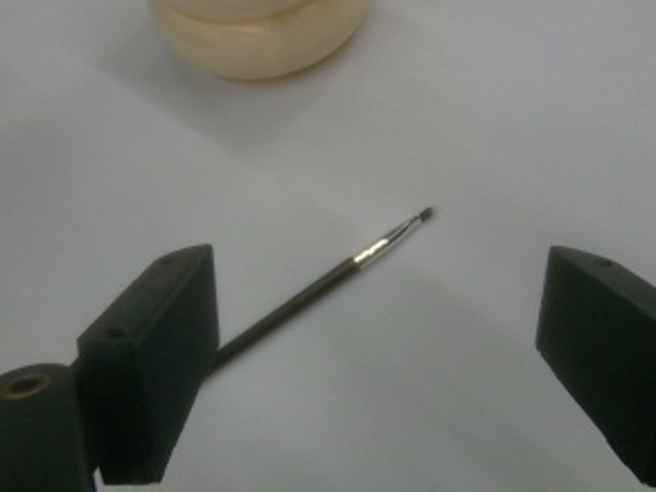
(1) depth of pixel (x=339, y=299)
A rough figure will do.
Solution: ~18 centimeters
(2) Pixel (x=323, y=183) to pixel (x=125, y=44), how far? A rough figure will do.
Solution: ~13 centimeters
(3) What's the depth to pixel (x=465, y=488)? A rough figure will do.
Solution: ~15 centimeters
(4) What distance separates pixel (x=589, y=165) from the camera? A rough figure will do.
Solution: ~19 centimeters
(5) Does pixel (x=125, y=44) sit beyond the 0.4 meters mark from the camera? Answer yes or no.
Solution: No
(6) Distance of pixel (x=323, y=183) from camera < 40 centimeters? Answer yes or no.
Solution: Yes
